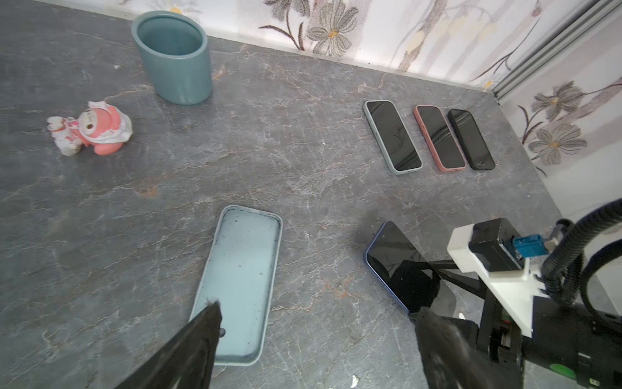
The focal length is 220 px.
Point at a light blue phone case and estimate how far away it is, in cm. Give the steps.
Location: (240, 279)
Endpoints: (200, 280), (270, 293)
Span in the image = sqrt((270 - 200)**2 + (293 - 280)**2) = 71 px
Actual span ~ 7.6 cm
Depth = focal length * actual span / span in the image = 220 * 7.6 / 71 = 23.5 cm
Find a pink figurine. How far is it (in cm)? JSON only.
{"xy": [92, 130], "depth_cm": 22.2}
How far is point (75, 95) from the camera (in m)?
0.26
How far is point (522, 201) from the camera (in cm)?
48.6
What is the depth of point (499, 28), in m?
0.53
